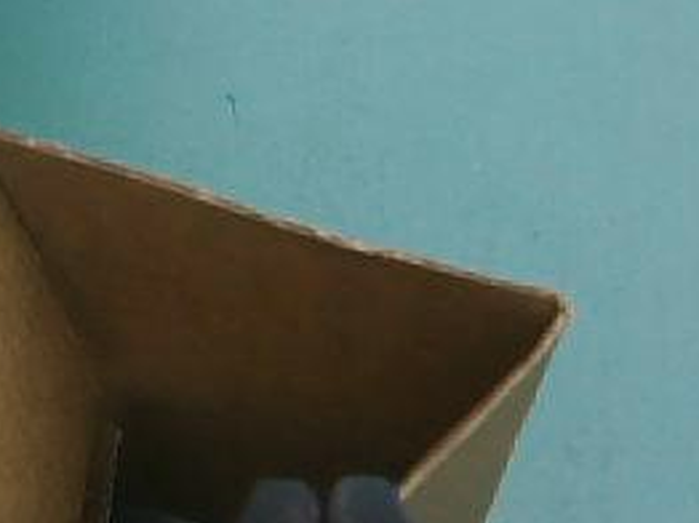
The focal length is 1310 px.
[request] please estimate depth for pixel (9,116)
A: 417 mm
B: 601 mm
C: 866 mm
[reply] A
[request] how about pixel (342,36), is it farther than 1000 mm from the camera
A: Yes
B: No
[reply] B
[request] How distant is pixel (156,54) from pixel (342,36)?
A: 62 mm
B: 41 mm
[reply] A
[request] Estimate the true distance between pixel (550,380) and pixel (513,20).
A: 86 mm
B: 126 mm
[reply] B
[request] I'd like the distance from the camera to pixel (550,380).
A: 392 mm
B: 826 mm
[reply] A
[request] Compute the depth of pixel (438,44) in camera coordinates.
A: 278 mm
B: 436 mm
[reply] B
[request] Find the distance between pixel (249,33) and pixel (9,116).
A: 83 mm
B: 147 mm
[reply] A
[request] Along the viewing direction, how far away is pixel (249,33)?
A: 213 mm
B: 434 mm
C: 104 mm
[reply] B
